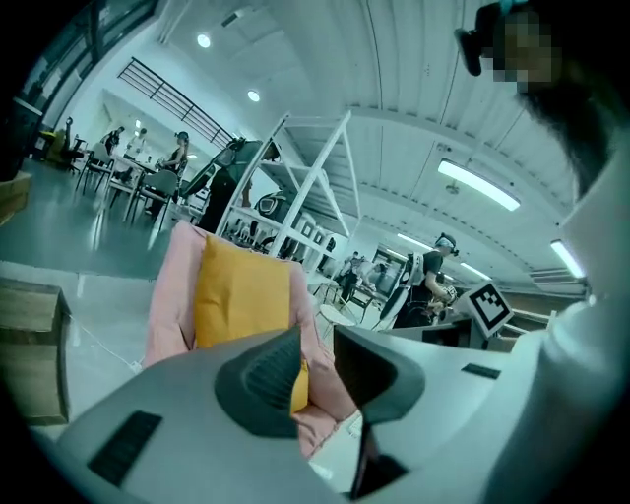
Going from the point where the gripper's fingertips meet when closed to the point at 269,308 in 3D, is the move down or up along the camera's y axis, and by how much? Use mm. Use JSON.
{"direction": "down", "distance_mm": 144}

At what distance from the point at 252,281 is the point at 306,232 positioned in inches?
41.62

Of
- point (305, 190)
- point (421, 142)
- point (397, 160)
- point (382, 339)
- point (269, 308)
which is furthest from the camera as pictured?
point (397, 160)

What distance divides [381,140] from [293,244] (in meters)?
2.036

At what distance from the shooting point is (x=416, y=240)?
3769 millimetres

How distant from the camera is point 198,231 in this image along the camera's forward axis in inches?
18.31

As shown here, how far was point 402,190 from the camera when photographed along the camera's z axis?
105.07 inches

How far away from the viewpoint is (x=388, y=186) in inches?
110.20

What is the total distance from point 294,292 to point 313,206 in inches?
49.17

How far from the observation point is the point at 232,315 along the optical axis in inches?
14.73

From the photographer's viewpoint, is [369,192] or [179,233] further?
[369,192]

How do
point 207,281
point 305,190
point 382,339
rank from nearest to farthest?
point 382,339
point 207,281
point 305,190

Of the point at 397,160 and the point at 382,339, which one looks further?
the point at 397,160

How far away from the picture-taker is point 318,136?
104.7cm

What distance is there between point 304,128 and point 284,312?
4.409ft

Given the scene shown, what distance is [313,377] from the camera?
17.88 inches

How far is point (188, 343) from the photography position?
1.096 feet

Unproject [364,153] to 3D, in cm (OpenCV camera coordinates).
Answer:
(85.2, -173.1, 221.0)

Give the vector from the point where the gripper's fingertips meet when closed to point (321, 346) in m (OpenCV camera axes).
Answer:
(0.018, 0.348, 0.471)

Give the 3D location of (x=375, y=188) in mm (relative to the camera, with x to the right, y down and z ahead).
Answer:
(1368, -1474, 3084)

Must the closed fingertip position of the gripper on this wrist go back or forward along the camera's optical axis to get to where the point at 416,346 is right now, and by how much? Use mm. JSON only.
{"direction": "back", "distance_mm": 52}

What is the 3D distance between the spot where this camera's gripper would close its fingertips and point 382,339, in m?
0.046

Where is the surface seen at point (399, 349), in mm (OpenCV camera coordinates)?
(41, 48, 60)

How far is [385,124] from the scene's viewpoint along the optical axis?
1339 mm

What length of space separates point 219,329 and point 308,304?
1.422ft

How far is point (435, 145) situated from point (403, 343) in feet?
7.933
